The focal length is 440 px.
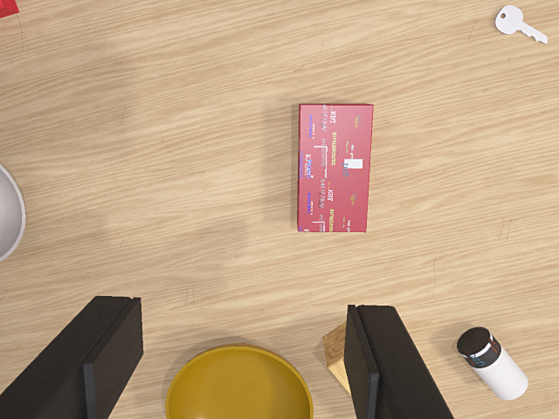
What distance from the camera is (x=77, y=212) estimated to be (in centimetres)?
39.0

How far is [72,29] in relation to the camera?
1.151 feet

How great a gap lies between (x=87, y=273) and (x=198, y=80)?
0.666ft

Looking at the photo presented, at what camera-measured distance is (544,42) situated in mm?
345

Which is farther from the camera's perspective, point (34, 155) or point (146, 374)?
point (146, 374)

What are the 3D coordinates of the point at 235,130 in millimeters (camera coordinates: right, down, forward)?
(-37, -66, 369)

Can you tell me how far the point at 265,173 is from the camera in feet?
1.24

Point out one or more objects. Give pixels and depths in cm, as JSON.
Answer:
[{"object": "box", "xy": [334, 167], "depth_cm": 34.7}, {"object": "battery", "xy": [492, 363], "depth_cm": 38.5}, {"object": "key", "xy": [515, 24], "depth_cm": 34.2}, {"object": "bowl", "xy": [238, 386], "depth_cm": 42.9}]

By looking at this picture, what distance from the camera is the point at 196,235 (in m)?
0.39

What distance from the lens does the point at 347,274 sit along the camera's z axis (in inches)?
15.80

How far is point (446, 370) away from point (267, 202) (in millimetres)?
240

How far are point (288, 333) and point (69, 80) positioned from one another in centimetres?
29.3

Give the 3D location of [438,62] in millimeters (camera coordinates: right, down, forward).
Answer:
(128, -118, 353)

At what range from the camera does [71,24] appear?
1.148 feet

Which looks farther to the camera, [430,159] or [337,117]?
[430,159]

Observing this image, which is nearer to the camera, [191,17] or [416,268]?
[191,17]

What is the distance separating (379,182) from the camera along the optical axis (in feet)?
1.24

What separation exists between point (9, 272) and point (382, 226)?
34.3 cm
